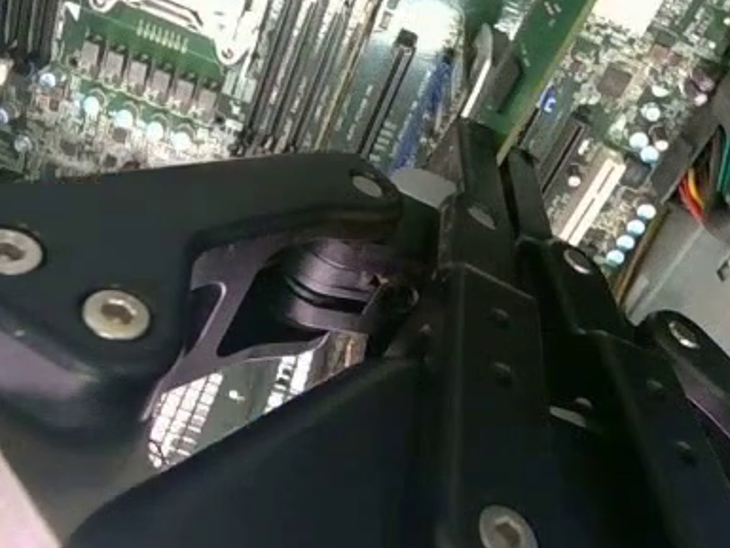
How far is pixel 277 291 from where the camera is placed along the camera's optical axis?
0.110m

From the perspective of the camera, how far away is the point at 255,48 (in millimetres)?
312

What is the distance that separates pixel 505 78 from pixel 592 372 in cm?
9.0

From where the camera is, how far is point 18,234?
0.252ft

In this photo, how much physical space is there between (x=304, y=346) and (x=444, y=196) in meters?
0.038

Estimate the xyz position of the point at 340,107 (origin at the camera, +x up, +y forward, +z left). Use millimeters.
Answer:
(73, 325, 11)

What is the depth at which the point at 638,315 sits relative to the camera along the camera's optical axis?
33.3 centimetres

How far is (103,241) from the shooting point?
81 mm

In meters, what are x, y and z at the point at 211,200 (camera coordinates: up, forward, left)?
(0.009, 0.094, 0.019)

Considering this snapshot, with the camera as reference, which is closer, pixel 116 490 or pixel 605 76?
pixel 116 490

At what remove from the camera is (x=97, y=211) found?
84 mm

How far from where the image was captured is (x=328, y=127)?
1.086 ft

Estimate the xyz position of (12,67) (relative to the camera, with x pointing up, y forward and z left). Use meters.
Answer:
(0.087, 0.319, 0.147)

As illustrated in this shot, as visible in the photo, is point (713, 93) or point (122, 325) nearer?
point (122, 325)

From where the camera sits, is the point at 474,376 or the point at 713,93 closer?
the point at 474,376

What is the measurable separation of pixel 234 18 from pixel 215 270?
0.784 ft

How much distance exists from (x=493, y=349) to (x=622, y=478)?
0.020 metres

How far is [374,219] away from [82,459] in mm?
55

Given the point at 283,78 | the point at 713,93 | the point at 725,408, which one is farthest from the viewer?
the point at 283,78

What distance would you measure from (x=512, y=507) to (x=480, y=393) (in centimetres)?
1.4

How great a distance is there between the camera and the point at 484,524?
0.212 feet

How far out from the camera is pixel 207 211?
0.302ft

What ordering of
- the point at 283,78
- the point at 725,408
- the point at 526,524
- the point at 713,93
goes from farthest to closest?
1. the point at 283,78
2. the point at 713,93
3. the point at 725,408
4. the point at 526,524
